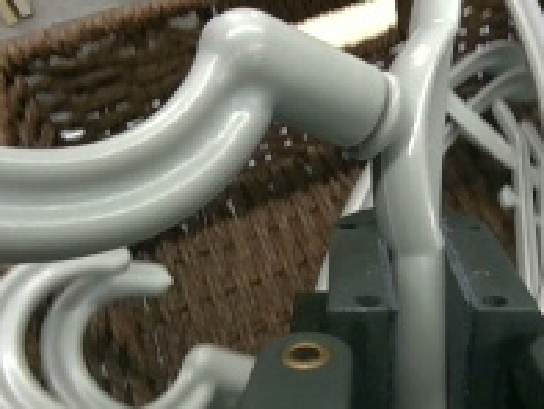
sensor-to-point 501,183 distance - 29.6 cm.
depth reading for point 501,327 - 7.4 cm.
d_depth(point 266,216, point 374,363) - 23.8 cm.
